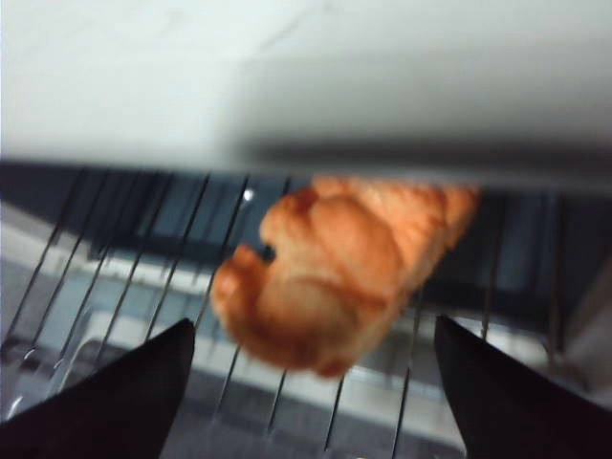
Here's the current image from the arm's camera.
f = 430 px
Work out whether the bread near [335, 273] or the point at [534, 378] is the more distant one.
The bread near [335, 273].
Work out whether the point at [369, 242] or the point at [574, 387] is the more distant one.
The point at [574, 387].
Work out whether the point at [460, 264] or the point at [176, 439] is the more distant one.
The point at [176, 439].
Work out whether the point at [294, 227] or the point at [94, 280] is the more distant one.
The point at [94, 280].
